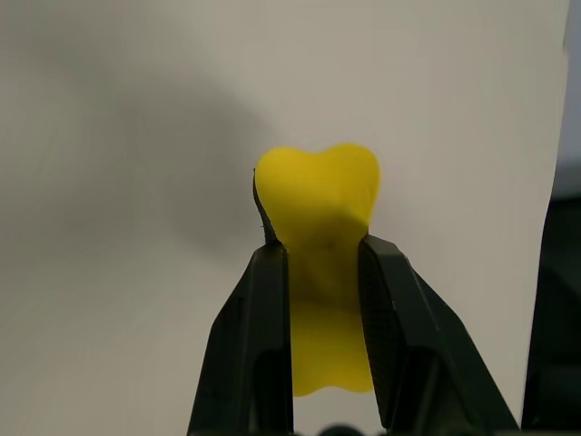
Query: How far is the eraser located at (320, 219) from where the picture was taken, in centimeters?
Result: 9 cm
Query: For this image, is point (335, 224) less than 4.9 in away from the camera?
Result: yes
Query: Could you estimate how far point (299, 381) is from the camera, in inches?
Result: 4 in
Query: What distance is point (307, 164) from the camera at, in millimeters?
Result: 92 mm
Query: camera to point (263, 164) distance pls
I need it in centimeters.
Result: 9 cm
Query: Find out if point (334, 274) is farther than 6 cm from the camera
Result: yes
